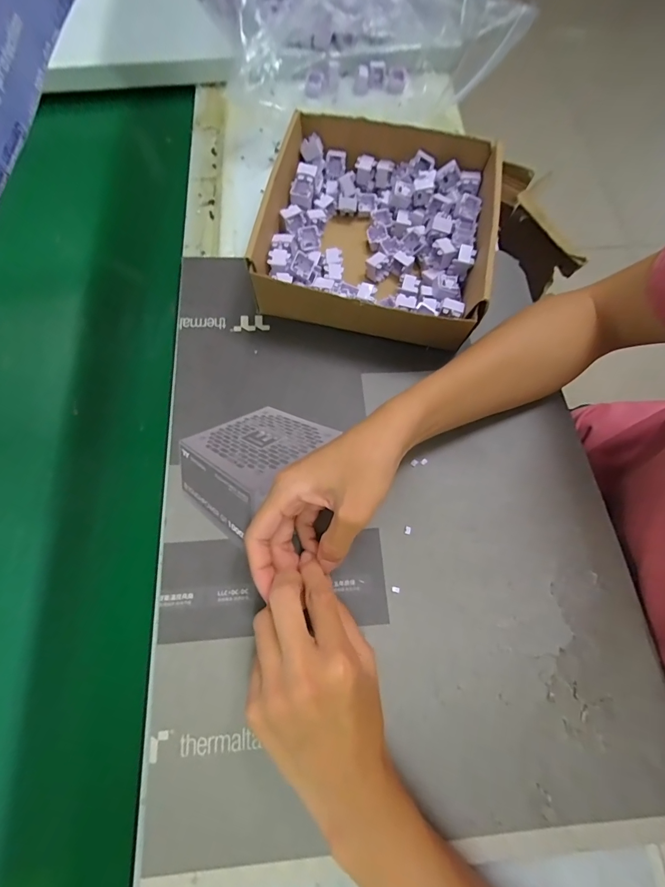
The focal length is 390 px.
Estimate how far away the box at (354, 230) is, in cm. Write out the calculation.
Opposite edges: (255, 217), (495, 261)
Real size ~ 23.6 cm
Size in pixels = sqrt((495 - 255)**2 + (261 - 217)**2) = 244 px
Depth = focal length * real size / size in pixels = 390 * 23.6 / 244 = 37.7 cm
